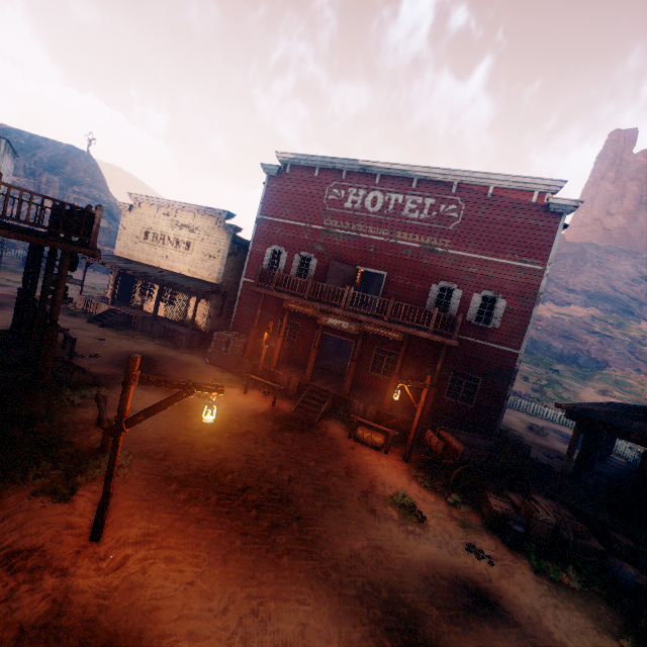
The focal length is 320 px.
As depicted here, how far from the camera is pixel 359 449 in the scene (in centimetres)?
1216

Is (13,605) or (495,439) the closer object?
(13,605)

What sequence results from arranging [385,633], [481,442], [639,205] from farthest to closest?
[639,205] → [481,442] → [385,633]

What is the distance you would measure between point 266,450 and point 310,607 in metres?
5.14

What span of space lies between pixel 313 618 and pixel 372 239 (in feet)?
51.9

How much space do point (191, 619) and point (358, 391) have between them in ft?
40.0

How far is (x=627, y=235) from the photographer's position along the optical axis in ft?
236

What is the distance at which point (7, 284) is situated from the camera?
80.8ft

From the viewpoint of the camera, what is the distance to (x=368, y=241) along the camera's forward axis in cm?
1777

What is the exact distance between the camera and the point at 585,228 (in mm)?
76812

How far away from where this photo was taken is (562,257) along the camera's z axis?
66.4 meters

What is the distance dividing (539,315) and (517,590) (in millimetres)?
52692

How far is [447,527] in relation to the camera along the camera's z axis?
8.80m

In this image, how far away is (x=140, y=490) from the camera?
7.17 meters

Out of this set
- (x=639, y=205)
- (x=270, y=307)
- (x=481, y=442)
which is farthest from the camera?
(x=639, y=205)

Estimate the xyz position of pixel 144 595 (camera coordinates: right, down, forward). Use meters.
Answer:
(-2.78, 4.22, 5.01)

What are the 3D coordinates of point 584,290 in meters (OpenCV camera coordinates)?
(49.28, -6.20, 61.00)

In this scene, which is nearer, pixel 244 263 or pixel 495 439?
pixel 495 439

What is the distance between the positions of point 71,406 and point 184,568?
698 cm

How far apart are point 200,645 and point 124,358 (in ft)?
44.5

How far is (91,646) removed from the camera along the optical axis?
13.8 feet

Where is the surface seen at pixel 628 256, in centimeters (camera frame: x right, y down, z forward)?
(6130, -1352, 6506)

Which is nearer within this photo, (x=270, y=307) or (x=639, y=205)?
(x=270, y=307)
